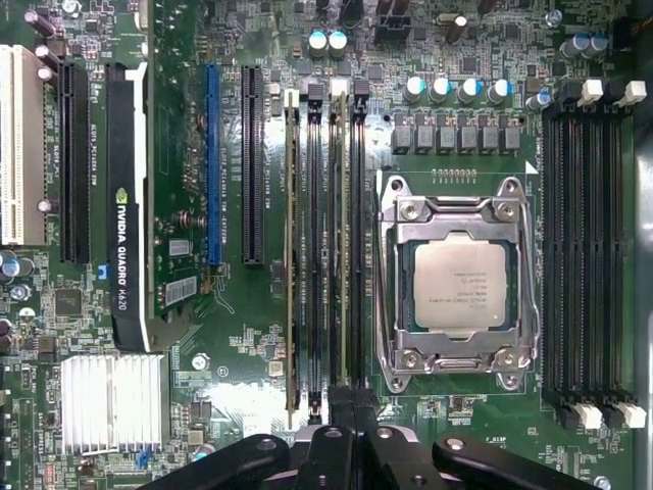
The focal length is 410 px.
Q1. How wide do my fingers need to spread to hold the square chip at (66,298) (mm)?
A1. 12 mm

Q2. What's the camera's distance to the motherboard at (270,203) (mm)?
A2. 190 mm

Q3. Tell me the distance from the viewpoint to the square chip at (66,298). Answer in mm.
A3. 186 mm

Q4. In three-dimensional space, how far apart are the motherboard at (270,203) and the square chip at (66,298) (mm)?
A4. 105 mm

